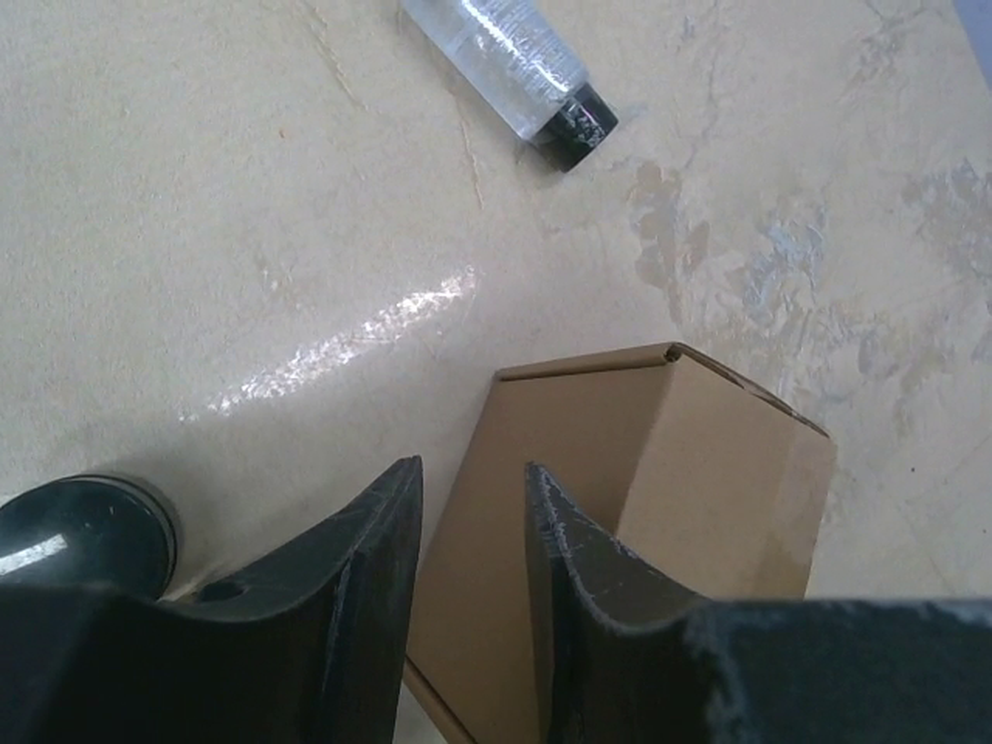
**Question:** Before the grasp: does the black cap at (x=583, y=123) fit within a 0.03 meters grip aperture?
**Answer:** Yes.

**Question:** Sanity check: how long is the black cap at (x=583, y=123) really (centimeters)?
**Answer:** Approximately 3 centimeters.

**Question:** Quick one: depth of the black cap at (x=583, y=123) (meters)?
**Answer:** Approximately 0.23 meters.

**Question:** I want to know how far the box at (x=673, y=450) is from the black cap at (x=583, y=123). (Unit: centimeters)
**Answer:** Approximately 14 centimeters.

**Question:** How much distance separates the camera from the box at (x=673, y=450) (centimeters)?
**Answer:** Approximately 14 centimeters.

